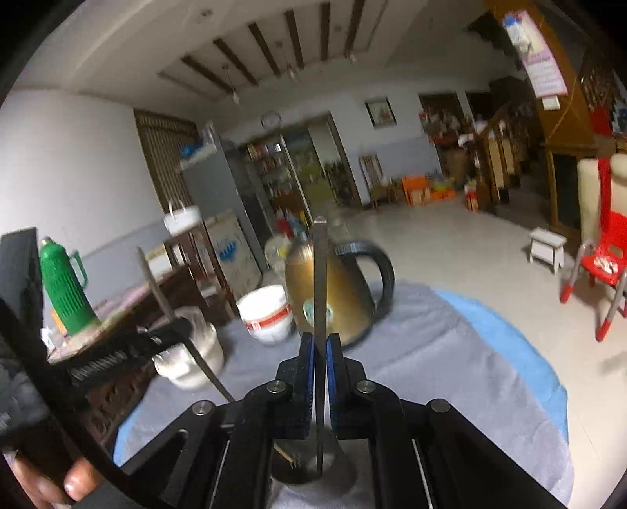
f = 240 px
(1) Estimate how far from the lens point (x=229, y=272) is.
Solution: It's roughly 1.98 m from the lens.
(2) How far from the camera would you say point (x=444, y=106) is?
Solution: I'd estimate 3.33 m.
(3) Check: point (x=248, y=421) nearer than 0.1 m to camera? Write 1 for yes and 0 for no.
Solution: 1
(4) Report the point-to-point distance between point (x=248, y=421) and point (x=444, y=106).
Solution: Somewhere around 5.29 m.
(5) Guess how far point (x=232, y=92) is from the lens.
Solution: Estimated at 2.69 m.
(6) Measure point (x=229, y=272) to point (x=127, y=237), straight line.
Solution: About 0.98 m.
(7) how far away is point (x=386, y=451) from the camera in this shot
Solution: That's 0.05 m.
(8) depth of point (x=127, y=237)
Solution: About 1.51 m from the camera.
